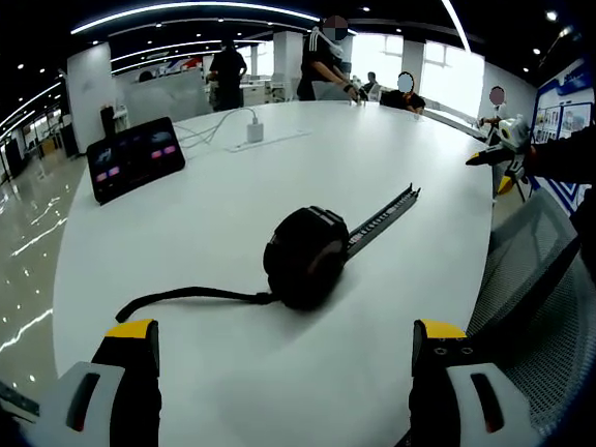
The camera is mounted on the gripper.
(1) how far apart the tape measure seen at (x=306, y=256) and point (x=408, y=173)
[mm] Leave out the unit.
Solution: 456
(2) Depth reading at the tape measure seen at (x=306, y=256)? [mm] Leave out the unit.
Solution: 172
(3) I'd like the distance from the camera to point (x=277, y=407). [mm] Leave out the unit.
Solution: 137
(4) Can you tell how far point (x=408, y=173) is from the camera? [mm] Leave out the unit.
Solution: 500
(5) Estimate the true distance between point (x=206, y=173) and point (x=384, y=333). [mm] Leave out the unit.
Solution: 437
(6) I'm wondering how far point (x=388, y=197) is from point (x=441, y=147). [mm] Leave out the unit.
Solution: 661
